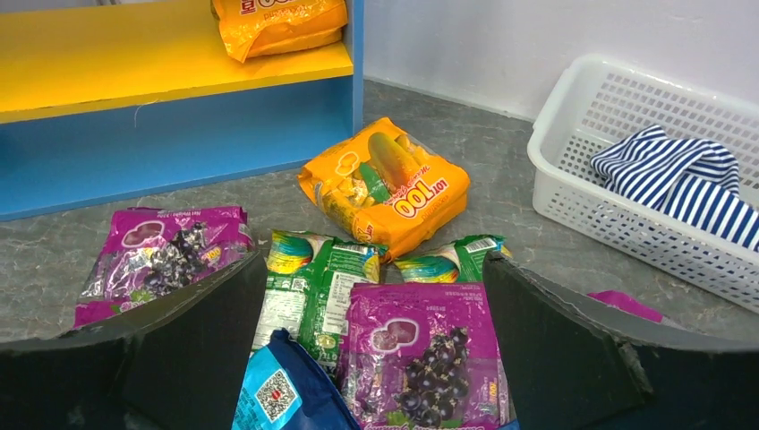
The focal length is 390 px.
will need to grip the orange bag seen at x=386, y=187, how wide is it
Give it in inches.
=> Around 5.9 inches across.
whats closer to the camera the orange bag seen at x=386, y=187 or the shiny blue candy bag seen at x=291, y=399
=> Looks like the shiny blue candy bag.
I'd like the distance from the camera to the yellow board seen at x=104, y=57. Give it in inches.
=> Roughly 16.2 inches.
